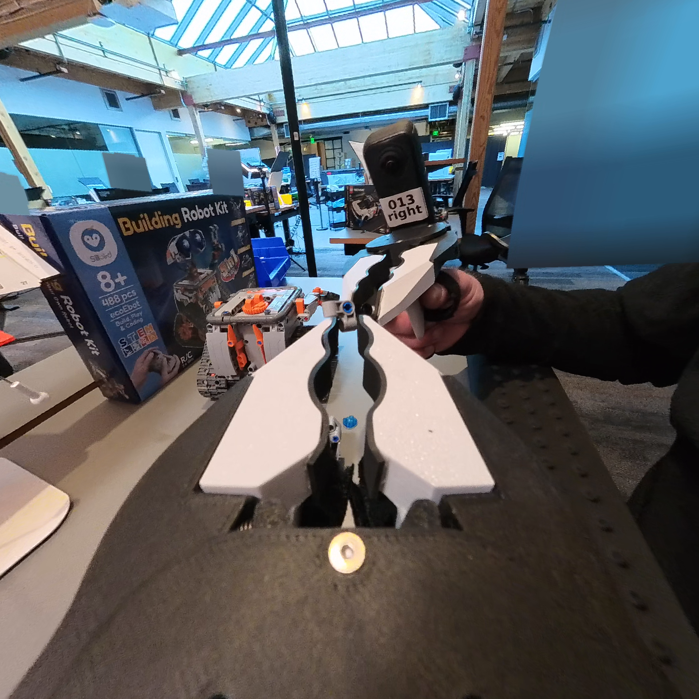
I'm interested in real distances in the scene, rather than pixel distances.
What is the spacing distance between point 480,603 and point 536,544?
18 millimetres

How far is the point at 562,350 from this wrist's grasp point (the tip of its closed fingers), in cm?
31.7

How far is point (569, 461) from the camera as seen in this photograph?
24.4 centimetres

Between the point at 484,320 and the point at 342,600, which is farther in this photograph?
the point at 484,320

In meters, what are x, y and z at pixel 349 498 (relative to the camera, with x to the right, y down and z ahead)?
(0.000, 0.117, 0.231)

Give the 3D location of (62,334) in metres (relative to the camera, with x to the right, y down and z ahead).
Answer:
(-2.351, -0.121, 2.402)

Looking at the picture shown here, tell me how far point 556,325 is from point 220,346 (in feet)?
1.236

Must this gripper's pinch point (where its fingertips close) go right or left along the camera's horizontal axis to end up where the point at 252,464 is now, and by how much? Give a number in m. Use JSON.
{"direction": "left", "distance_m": 0.022}

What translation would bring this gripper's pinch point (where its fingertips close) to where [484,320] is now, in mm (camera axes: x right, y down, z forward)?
(147, -16, 168)

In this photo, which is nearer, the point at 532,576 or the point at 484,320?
the point at 532,576

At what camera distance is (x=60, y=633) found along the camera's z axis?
1.73 inches

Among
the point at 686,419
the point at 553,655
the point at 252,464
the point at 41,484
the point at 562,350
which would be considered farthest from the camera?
the point at 562,350

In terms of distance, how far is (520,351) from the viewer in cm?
34.8

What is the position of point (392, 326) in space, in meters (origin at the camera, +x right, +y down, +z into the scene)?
(0.039, -0.021, 0.265)

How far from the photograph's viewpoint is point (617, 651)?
0.041 metres

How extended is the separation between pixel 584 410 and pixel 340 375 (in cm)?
147.8

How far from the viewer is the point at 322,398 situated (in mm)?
107

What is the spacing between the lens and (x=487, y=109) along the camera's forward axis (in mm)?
3091

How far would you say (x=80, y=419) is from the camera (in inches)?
14.07

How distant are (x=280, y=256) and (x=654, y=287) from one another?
73.2 centimetres

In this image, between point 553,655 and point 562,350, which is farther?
point 562,350

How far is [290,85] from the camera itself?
51.53 inches

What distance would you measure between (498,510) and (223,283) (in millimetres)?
520

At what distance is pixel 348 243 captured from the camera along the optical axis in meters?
1.752

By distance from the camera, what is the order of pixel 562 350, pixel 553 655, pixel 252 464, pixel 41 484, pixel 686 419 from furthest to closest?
pixel 562 350, pixel 41 484, pixel 686 419, pixel 252 464, pixel 553 655

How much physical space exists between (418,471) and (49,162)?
774.2cm

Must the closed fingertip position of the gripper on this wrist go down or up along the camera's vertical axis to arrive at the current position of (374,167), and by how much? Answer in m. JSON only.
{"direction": "up", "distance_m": 0.138}
